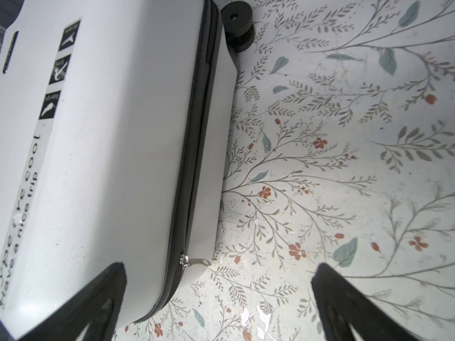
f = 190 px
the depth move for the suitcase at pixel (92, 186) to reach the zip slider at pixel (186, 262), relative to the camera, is farther
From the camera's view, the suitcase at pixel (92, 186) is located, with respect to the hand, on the left.
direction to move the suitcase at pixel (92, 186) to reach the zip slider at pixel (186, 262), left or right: right
